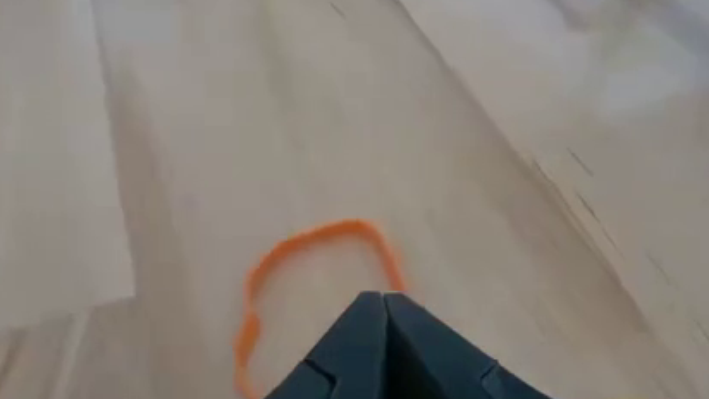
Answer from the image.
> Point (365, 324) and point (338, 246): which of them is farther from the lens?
point (338, 246)
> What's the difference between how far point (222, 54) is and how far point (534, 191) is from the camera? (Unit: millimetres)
around 40 mm
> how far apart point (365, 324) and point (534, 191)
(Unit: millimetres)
around 128 mm
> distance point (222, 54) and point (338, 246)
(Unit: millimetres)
around 111 mm
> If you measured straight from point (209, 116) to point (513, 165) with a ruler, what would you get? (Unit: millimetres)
around 115 mm
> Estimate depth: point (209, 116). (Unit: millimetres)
around 212 mm
